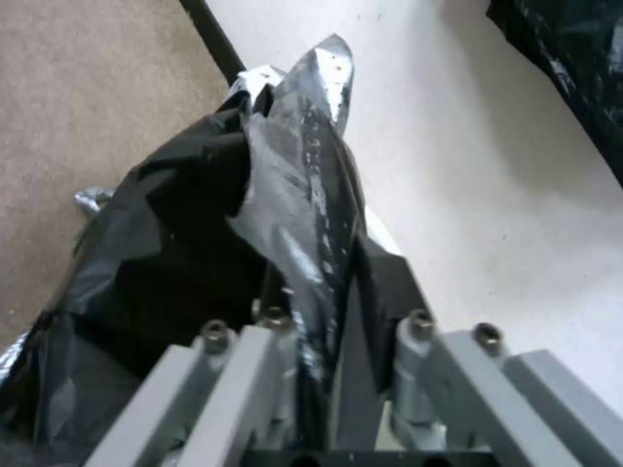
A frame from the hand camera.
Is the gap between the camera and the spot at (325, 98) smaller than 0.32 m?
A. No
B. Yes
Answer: B.
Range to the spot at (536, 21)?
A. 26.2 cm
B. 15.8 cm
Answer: A.
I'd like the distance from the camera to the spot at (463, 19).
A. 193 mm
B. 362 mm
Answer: B.
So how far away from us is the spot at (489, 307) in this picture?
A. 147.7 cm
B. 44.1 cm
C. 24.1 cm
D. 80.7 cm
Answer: B.
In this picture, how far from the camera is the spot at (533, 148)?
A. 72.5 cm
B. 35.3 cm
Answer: B.
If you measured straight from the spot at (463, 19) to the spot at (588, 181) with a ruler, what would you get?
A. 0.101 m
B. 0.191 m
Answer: B.
